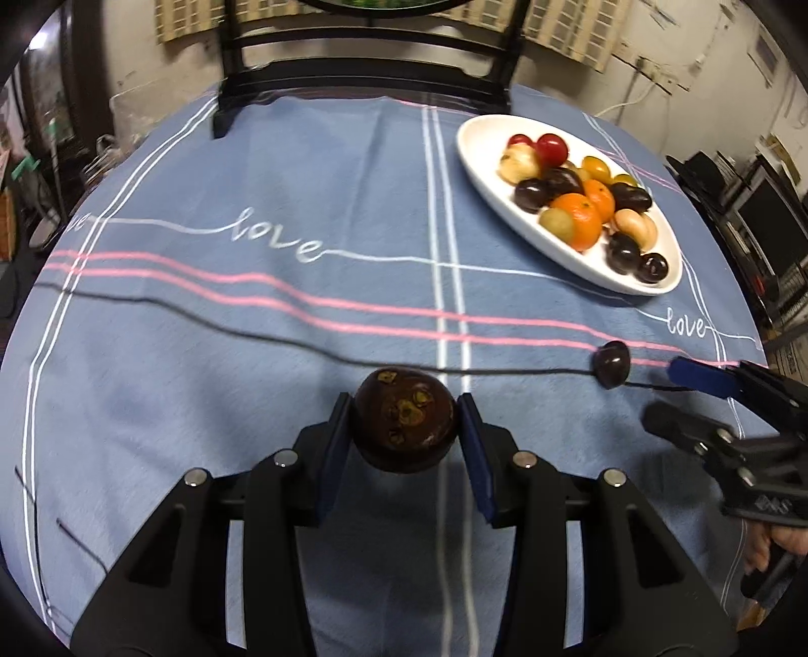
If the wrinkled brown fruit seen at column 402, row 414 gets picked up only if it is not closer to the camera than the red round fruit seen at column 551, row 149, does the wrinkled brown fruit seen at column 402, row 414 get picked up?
No
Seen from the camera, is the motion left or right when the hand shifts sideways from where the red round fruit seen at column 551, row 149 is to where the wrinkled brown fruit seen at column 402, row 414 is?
Left
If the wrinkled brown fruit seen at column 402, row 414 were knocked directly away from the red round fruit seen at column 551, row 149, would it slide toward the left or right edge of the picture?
Left
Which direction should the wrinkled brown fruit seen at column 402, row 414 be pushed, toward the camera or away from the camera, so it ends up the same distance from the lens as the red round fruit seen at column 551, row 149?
Away from the camera
